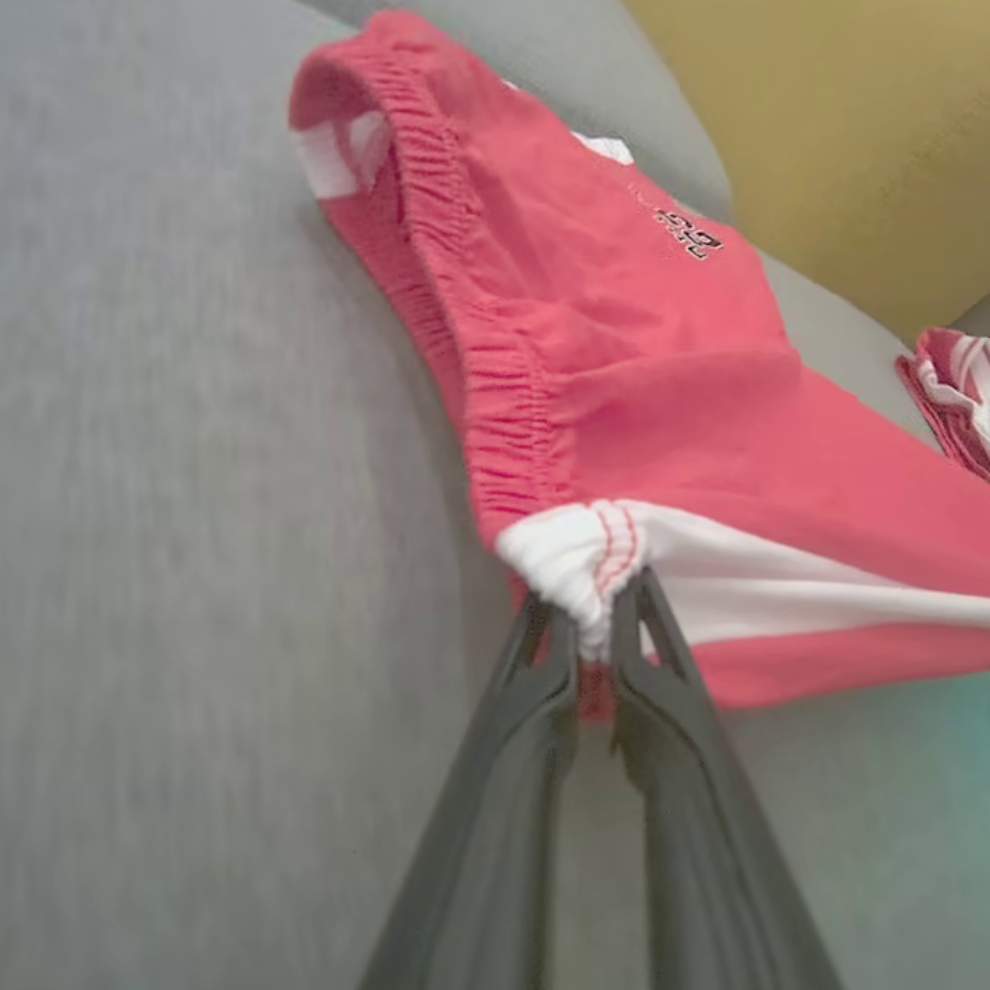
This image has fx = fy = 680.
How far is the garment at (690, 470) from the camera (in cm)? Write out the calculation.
True span ≈ 24.1 cm
Opposite edges: (293, 127), (928, 676)
Span in the image = √((928 − 293)² + (676 − 127)²) = 839 px
Depth = focal length × true span / span in the image = 680 × 24.1 / 839 = 19.5 cm
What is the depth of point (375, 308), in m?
0.19
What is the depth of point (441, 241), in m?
0.17
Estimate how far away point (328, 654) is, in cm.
13.3
